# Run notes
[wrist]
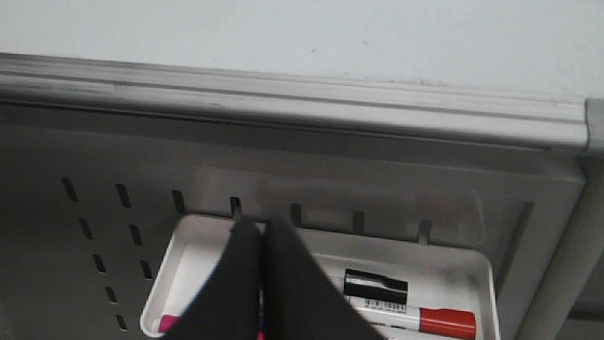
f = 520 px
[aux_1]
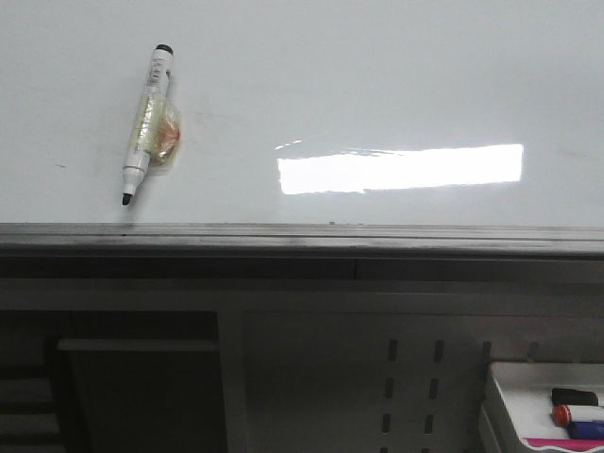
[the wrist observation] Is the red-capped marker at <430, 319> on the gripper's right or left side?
Right.
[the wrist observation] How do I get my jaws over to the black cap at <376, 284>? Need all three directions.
Right: 0.071 m, down: 0.141 m, forward: 0.168 m.
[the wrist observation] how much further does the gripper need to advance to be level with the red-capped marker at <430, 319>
Around 0.145 m.
